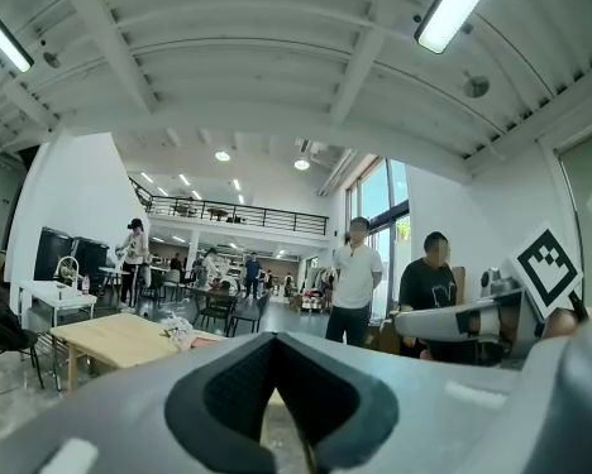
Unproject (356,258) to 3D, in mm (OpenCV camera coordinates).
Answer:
(513, 182, 1609)

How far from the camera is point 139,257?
2322 mm

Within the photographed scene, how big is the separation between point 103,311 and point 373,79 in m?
4.216

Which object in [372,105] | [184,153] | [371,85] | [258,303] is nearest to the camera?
[371,85]

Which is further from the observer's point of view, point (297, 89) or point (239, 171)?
point (239, 171)

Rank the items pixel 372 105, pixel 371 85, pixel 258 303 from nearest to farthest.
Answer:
pixel 371 85
pixel 372 105
pixel 258 303

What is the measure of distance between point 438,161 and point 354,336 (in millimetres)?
2082

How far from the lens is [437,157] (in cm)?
188.8

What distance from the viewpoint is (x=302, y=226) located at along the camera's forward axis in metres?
6.548

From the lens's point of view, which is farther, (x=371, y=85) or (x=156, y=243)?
(x=156, y=243)

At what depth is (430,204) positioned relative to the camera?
8.696 ft

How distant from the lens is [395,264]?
381.9cm

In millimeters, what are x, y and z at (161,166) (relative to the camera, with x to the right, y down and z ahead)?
(-5257, -2860, 6186)

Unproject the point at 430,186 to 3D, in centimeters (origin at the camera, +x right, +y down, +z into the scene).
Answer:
(210.5, -77.5, 266.3)

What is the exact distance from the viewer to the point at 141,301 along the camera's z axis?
9.749 feet

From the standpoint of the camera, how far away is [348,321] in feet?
5.092

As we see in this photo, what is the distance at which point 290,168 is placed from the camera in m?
6.785

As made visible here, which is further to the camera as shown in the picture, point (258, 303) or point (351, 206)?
point (351, 206)

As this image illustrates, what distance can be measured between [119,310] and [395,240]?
5.236m

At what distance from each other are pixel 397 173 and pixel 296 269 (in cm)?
462.2

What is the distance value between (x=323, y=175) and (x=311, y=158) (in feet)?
2.895

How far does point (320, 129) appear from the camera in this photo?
1663 millimetres

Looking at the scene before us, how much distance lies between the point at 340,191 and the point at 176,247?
6645 millimetres
